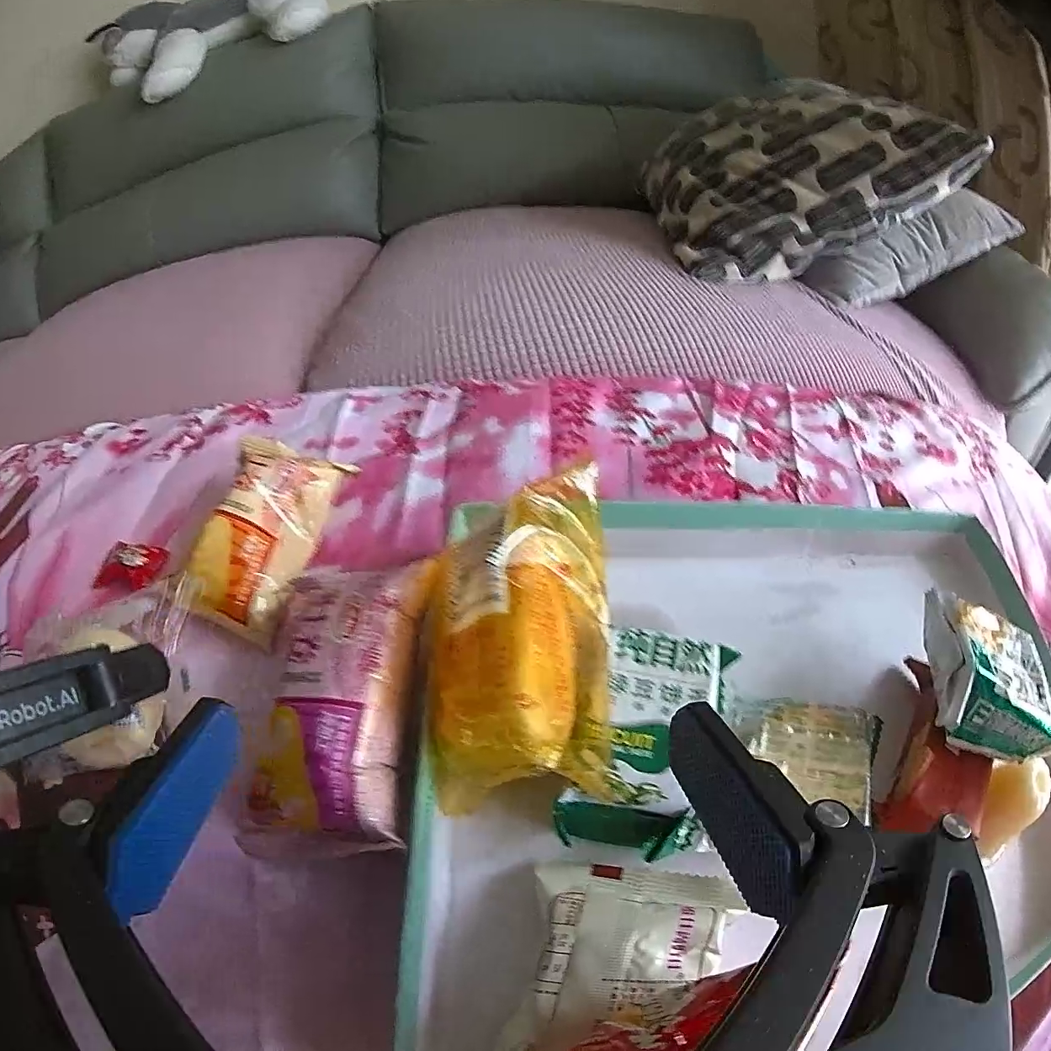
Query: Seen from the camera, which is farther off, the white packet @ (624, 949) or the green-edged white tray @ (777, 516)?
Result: The green-edged white tray.
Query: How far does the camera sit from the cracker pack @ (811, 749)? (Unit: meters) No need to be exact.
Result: ~0.13 m.
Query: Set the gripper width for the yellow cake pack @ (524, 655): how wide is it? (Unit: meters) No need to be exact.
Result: ~0.05 m.
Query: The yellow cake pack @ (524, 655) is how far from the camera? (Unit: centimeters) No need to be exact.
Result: ~13 cm.
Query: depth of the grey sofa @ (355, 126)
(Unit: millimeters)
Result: ~671 mm.
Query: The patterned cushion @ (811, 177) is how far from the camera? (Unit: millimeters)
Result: ~305 mm.
